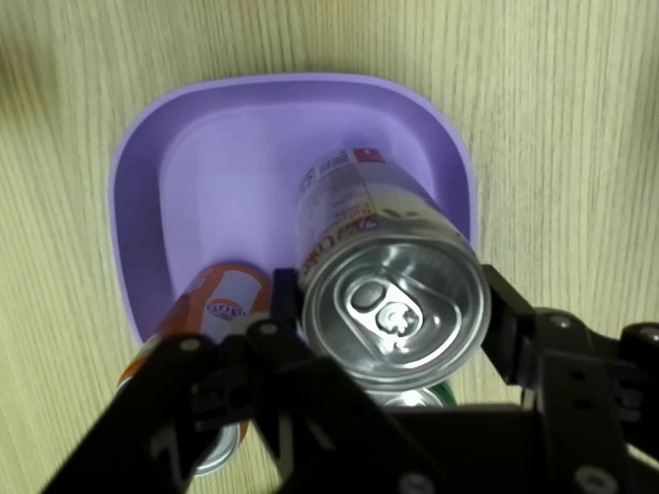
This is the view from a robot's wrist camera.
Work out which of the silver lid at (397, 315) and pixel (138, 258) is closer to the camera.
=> That's the silver lid at (397, 315).
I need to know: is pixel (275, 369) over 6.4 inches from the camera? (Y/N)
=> N
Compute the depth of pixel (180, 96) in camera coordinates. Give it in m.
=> Depth: 0.230 meters.
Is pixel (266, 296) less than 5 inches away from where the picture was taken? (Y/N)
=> N
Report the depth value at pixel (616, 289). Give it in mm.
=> Approximately 285 millimeters.
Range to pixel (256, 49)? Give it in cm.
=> The camera is 25.0 centimeters from pixel (256, 49).
